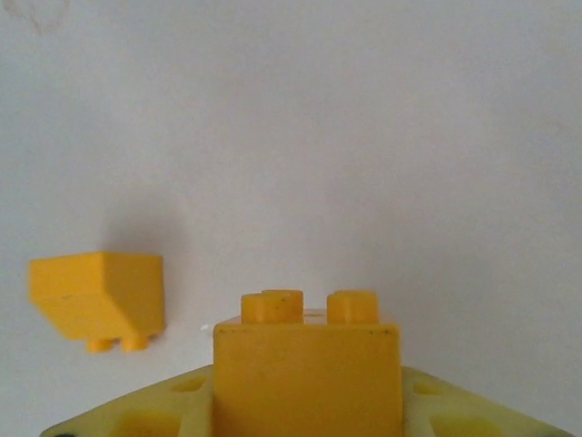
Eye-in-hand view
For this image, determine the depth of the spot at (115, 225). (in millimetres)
The spot at (115, 225) sits about 175 millimetres away.

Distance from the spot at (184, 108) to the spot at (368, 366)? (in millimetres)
Around 134 millimetres.

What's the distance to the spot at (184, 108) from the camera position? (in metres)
0.172 metres or so.

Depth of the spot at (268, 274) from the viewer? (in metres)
Close to 0.151 metres.

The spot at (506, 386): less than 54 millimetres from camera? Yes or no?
no

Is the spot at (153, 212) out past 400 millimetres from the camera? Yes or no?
no

